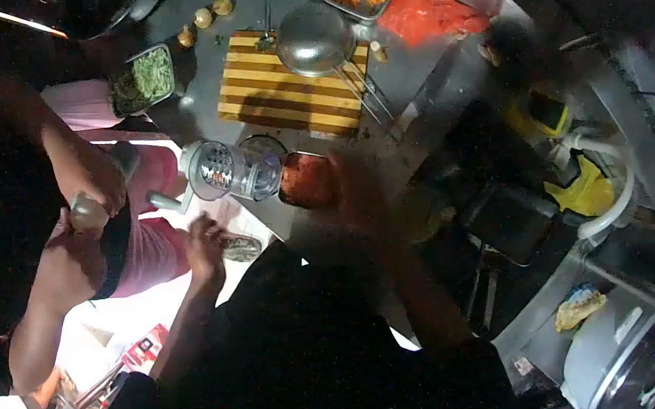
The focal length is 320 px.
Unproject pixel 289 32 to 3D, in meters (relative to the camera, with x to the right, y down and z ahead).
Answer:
(-0.072, -0.335, 0.560)

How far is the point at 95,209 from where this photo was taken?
1.449ft

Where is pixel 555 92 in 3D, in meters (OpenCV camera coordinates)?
(0.487, -0.218, 0.519)

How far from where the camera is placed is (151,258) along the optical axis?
2.682ft

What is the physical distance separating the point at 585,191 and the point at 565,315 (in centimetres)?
35.4

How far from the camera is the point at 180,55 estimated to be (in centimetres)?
63.3

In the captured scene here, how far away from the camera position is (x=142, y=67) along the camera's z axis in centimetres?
58.0

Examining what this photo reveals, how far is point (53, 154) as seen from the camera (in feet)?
1.312

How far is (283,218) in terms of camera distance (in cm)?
68.5

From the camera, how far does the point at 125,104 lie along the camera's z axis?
58.7 cm

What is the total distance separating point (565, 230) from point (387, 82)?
2.112ft

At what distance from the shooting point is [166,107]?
0.663 metres

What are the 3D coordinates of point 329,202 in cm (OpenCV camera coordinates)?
(0.3, -0.4, 59.5)

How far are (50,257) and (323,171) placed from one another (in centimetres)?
49.7

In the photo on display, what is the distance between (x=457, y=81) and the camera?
2.003 feet

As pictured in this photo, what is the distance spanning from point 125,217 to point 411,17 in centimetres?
77.5
